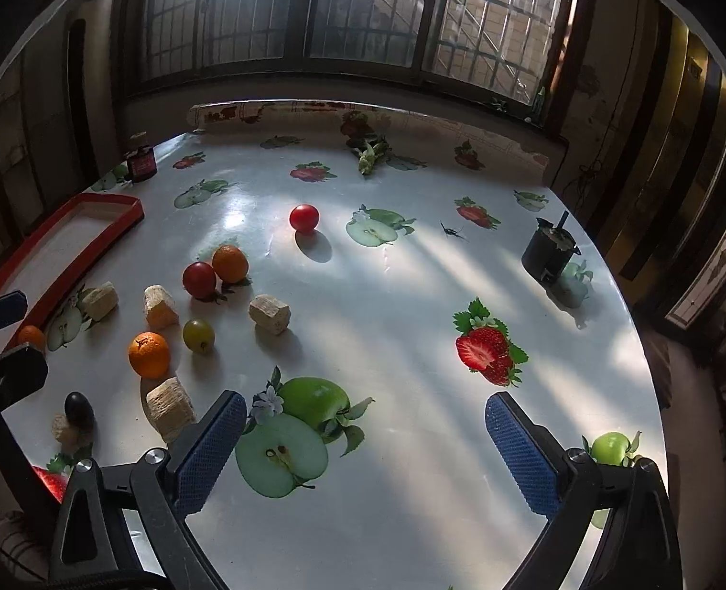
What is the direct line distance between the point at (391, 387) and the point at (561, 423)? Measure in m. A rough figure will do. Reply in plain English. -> The distance from the point at (391, 387) to the point at (561, 423) is 0.16 meters.
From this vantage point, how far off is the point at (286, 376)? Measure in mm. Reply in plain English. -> The camera is separated from the point at (286, 376) by 201 millimeters.
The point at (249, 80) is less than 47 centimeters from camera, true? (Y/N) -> N
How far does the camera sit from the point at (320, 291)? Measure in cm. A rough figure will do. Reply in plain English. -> From the viewpoint of this photo, the point at (320, 291) is 26 centimeters away.
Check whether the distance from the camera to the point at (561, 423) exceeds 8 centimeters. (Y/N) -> Y
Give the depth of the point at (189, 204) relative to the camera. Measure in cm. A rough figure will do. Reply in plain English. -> The camera sees the point at (189, 204) at a depth of 35 centimeters.
